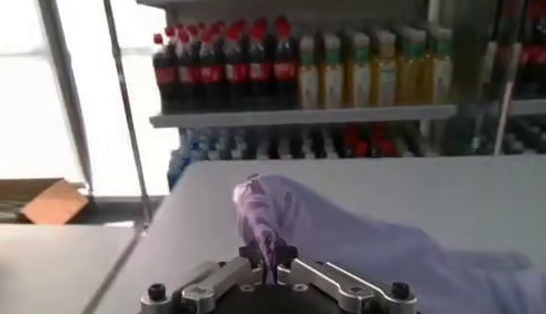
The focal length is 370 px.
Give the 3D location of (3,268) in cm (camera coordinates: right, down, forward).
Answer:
(-27.9, 11.6, 35.5)

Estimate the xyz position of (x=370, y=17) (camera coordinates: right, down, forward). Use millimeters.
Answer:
(344, -493, 1320)

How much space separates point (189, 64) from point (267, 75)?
23.1cm

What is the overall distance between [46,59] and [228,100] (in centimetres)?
123.7

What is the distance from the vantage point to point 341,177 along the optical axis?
1.709 ft

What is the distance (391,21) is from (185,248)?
3.670 feet

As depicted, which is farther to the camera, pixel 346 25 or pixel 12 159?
pixel 12 159

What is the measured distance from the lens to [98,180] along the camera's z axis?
201.6 centimetres

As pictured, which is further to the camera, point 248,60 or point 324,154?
point 324,154

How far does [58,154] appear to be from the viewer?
1.97 m

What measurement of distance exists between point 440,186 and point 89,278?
429 millimetres

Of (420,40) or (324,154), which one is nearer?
(420,40)

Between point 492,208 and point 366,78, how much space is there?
2.239ft

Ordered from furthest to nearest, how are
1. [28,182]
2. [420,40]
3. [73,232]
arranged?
1. [28,182]
2. [420,40]
3. [73,232]

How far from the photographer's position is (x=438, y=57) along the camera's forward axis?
1036 millimetres

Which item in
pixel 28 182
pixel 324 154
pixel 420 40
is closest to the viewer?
pixel 420 40

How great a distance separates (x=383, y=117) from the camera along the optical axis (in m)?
1.07

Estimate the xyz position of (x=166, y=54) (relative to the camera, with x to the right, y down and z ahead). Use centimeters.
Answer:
(-32.0, -30.7, 107.1)

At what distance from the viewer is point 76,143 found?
6.164ft

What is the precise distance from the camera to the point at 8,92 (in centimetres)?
183.7

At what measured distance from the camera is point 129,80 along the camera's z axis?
1709 mm

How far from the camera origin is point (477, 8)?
0.99 m

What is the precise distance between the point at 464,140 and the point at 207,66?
753 millimetres
